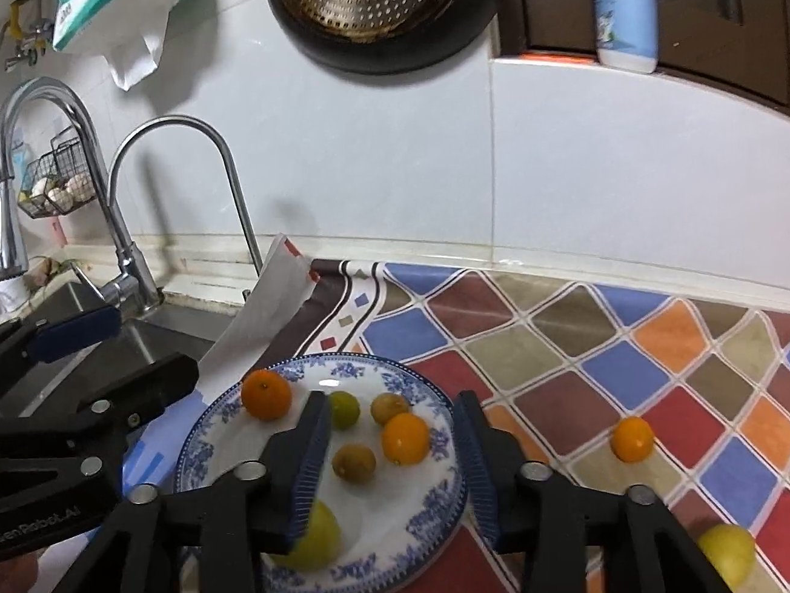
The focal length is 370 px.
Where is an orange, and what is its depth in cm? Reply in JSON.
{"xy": [265, 395], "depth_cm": 27.1}
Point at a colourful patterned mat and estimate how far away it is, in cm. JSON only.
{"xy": [629, 367], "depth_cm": 28.9}
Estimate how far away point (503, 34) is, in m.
0.296
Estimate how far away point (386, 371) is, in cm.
31.0
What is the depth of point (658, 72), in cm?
23.9
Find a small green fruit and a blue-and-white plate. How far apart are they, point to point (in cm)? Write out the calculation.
Small green fruit: at (344, 409), depth ≈ 27.0 cm
Blue-and-white plate: at (435, 513), depth ≈ 20.1 cm
Difference in the image plane ≈ 7.9 cm
Depth difference = 27.0 - 20.1 = 6.9 cm
Straight-line distance = √(difference in the image plane² + depth difference²) = √(7.9² + 6.9²) = 10.5 cm
